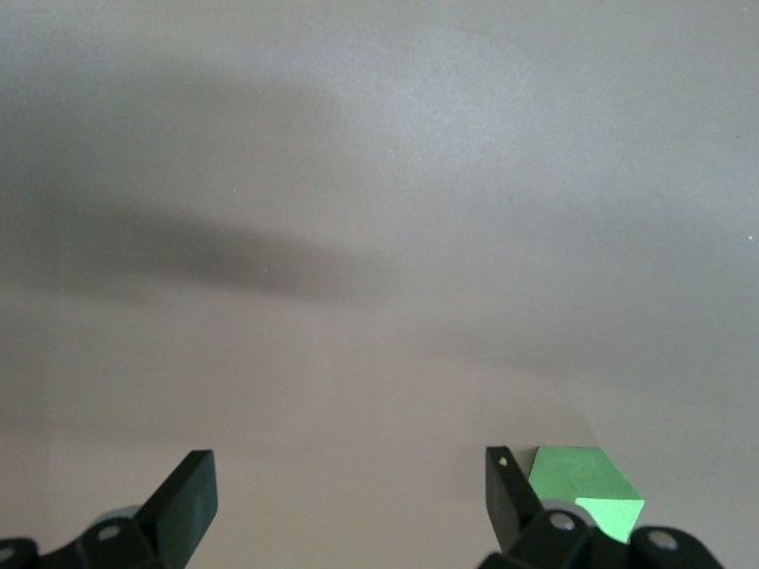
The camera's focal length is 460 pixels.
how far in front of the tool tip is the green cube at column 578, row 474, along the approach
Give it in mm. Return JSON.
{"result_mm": 190}
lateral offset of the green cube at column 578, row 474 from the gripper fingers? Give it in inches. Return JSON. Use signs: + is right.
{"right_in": 6.7}
